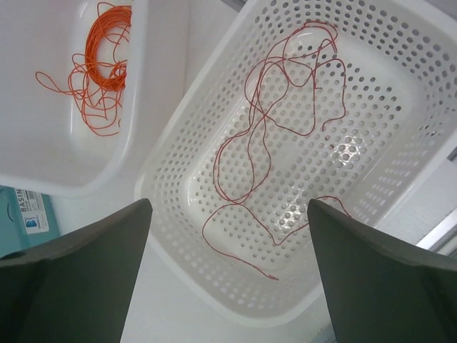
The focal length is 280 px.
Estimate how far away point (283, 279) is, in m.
0.347
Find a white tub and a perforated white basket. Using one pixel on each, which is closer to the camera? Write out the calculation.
White tub: at (136, 107), depth ≈ 26.9 cm
Perforated white basket: at (166, 214), depth ≈ 37.1 cm
Depths: 26.9 < 37.1
Closer to the camera: white tub
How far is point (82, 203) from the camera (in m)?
0.488
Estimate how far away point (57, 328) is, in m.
0.074
